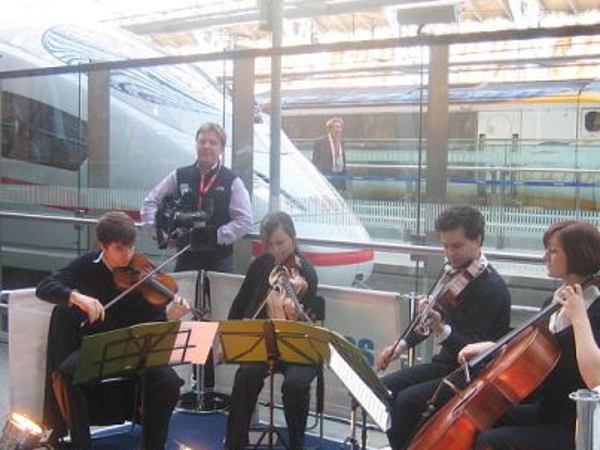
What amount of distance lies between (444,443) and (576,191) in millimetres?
1996

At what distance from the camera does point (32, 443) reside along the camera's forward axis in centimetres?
427

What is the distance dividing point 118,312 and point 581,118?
9.26 ft

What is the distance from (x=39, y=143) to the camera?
286 inches

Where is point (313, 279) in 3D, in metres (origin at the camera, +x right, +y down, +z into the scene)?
(0.07, 0.29, 4.75)

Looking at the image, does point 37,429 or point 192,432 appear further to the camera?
point 192,432

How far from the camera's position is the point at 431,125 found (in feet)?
16.2

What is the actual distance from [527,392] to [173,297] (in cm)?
195

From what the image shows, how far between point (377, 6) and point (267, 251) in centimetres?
334

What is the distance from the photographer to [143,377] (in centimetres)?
407

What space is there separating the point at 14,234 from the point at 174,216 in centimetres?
255

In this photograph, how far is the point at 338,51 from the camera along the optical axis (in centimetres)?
515

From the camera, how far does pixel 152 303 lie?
14.6 ft

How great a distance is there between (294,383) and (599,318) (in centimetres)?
163

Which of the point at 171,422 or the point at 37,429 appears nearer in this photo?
the point at 37,429

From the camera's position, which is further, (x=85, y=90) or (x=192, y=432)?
(x=85, y=90)

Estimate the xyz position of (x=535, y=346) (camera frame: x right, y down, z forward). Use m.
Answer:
(0.81, 0.42, 3.03)

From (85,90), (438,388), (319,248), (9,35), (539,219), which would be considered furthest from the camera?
(9,35)

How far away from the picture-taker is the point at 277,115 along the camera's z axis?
5589mm

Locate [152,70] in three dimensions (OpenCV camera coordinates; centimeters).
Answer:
(-113, -118, 681)

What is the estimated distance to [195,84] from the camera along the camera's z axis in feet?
22.5

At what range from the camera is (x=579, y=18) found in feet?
52.6

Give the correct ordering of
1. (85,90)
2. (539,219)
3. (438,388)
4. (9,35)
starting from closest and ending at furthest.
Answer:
(438,388) → (539,219) → (85,90) → (9,35)
